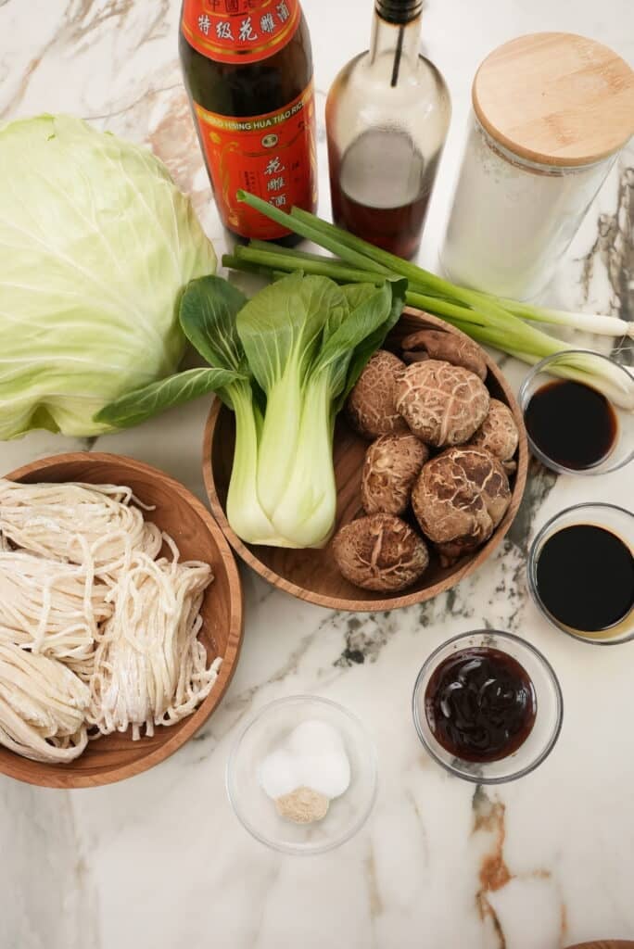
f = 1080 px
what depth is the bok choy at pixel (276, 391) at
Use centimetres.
61.7

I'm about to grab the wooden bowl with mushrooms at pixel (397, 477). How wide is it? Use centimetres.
17.2

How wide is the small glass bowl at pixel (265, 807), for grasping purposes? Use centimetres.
9.0

